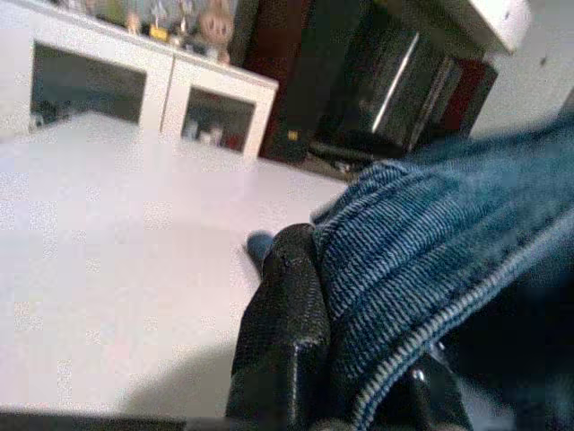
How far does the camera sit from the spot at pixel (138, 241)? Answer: ~323mm
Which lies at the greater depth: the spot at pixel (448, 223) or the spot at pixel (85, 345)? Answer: The spot at pixel (85, 345)
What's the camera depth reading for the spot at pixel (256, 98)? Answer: ~1116mm
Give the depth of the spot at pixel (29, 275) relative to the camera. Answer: ~237mm
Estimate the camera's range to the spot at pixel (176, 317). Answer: ~244mm
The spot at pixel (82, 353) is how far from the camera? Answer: ~195mm
